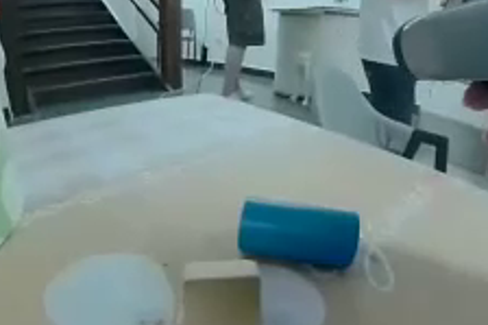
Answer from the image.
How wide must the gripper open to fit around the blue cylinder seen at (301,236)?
3.2 cm

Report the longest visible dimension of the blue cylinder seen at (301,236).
6.3 cm

